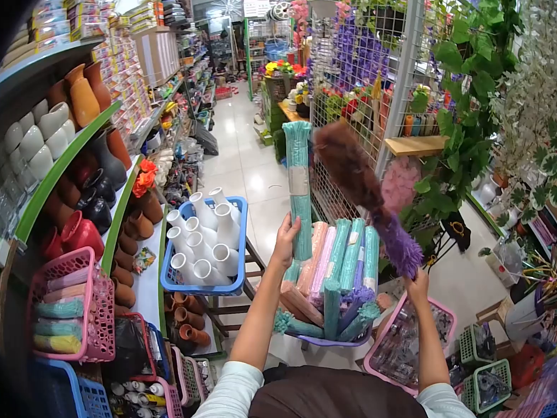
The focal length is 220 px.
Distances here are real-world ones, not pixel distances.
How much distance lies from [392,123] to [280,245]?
541 mm

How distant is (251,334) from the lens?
390 millimetres

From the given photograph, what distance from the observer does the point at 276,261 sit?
446 millimetres

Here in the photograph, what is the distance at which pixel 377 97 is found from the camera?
0.69 metres

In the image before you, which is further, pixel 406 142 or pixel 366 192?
pixel 406 142

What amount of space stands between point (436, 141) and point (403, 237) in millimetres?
507

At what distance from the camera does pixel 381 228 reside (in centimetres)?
36.3

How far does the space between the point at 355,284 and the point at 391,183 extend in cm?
40.3

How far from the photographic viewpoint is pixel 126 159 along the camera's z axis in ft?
2.99

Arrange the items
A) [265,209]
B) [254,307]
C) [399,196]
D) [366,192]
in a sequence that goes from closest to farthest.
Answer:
[366,192] < [254,307] < [399,196] < [265,209]

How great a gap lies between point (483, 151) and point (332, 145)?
2.730 ft

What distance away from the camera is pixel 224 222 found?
772 mm

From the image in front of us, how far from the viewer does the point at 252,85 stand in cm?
356.5

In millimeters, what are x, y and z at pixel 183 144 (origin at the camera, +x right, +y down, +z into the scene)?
(-1012, -670, 2086)

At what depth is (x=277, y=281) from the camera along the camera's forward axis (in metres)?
0.44

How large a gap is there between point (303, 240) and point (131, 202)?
3.299ft

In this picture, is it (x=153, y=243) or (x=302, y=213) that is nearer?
(x=302, y=213)

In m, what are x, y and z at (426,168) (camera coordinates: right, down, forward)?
(0.549, -0.156, 0.675)

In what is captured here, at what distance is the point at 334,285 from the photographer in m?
0.57

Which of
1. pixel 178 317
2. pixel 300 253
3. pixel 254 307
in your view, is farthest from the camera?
pixel 178 317

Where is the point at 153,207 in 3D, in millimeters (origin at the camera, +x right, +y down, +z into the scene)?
(-722, -10, 1114)

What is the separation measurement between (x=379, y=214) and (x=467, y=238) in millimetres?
1866
